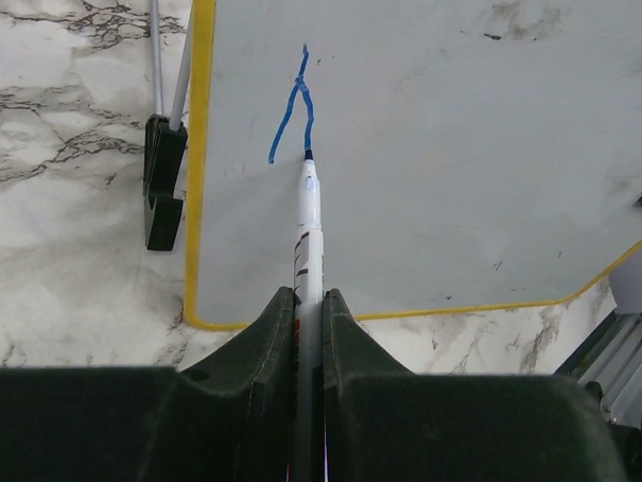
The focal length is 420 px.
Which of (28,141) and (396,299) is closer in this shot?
(28,141)

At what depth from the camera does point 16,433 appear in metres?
0.032

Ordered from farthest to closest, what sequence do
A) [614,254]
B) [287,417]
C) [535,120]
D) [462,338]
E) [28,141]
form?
[462,338] → [614,254] → [28,141] → [535,120] → [287,417]

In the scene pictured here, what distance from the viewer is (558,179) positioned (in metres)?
0.207

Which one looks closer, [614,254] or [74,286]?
[74,286]

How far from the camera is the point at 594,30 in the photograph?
0.143 metres

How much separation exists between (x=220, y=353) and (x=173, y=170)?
152mm

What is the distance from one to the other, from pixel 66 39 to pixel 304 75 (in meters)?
0.168

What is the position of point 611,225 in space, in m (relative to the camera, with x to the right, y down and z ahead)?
(0.182, -0.010, 0.255)

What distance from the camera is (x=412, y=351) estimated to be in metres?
0.336

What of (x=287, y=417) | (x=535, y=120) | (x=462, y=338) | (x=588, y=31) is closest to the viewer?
(x=287, y=417)

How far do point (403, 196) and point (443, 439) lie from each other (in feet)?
0.554

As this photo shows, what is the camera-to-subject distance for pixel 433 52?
0.453ft

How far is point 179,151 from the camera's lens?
213mm

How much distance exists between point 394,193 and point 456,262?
0.085 meters

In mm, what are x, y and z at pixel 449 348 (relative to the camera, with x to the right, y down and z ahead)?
(114, 96, 365)

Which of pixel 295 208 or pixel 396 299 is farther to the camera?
pixel 396 299

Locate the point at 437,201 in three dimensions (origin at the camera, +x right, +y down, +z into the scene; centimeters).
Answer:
(5.7, -1.9, 20.1)

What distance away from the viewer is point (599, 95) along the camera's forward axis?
0.552ft

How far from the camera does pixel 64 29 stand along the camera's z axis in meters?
0.225

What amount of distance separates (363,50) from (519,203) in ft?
0.428

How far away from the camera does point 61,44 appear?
222 mm

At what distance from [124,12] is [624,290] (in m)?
0.746
